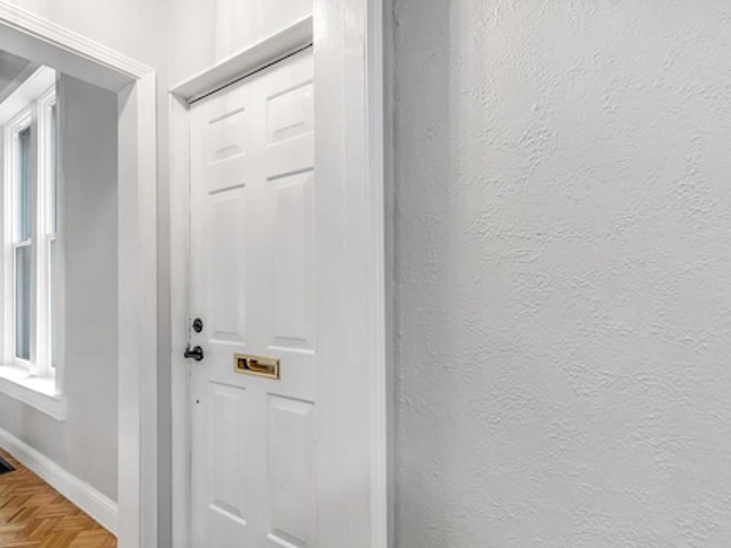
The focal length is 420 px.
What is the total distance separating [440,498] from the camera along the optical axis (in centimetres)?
106

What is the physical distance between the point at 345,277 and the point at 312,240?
375mm

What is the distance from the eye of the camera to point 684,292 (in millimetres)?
825

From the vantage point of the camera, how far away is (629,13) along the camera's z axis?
903 mm

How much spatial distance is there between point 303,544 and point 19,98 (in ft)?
12.4

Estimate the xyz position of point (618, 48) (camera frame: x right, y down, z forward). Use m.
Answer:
(0.51, -0.46, 0.91)

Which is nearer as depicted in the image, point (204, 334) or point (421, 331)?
point (421, 331)

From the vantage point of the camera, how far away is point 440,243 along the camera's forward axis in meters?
1.09

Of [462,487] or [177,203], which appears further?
[177,203]

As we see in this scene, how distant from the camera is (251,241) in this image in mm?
1630

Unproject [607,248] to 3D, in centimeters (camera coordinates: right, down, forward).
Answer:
(49, -5, 90)

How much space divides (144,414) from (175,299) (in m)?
0.50

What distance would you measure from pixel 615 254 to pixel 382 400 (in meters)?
0.64

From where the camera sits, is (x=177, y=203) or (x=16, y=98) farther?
(x=16, y=98)

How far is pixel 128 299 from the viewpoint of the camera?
5.66 ft

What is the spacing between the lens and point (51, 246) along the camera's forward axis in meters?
2.73

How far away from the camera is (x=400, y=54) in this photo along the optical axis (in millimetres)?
1190

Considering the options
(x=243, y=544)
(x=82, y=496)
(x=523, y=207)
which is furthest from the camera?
(x=82, y=496)

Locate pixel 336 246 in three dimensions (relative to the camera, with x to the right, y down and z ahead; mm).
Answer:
(-86, -75, 1164)

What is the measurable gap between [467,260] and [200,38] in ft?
4.88

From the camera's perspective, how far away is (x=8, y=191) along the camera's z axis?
3.50 meters

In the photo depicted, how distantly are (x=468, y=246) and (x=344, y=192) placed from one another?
0.37m

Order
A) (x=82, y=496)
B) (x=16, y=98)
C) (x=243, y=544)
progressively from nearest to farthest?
1. (x=243, y=544)
2. (x=82, y=496)
3. (x=16, y=98)
